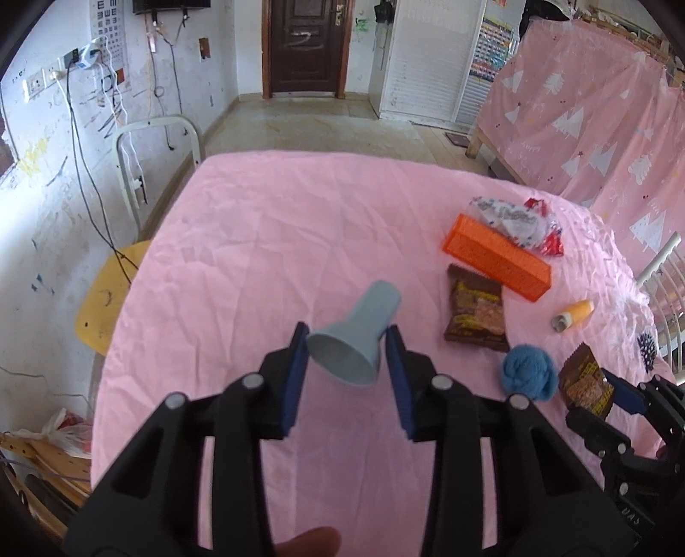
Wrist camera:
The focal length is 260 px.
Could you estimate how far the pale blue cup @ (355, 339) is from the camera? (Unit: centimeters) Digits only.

9.7

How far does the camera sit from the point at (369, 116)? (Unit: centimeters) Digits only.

215.0

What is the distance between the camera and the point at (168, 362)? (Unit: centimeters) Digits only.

11.6

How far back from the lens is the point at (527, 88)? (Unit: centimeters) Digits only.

110.7

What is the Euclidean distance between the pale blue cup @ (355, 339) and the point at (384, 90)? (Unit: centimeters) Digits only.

248.4

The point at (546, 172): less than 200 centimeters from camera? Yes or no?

Yes.

